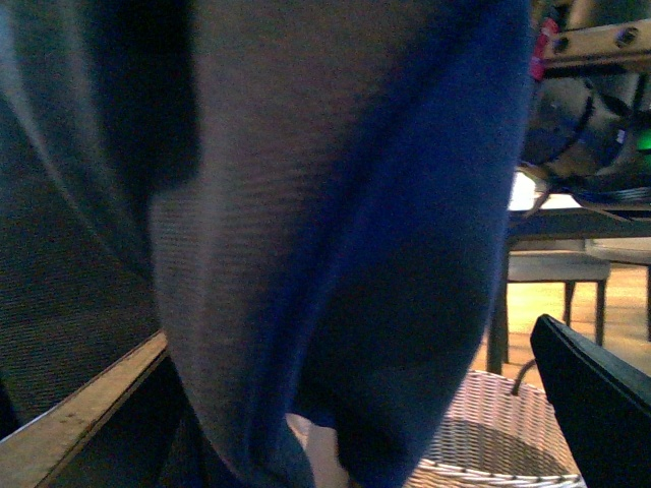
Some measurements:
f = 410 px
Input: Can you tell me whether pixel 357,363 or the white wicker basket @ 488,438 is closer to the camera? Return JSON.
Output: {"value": "pixel 357,363"}
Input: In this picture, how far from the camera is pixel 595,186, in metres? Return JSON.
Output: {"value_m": 0.235}
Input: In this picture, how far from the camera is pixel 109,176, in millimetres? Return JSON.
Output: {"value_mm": 65}
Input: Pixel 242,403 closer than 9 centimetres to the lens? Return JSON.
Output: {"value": true}
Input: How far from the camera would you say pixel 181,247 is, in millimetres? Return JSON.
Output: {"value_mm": 64}
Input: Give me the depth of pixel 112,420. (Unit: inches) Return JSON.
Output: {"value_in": 2.5}
